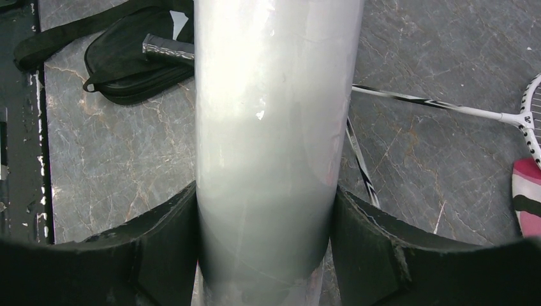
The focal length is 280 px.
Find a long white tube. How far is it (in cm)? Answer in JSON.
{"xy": [277, 44], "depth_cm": 8.6}
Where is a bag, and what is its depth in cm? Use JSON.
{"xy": [130, 79], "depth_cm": 30.9}
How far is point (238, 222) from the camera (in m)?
0.10
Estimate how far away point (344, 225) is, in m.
0.11
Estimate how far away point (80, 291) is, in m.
0.05
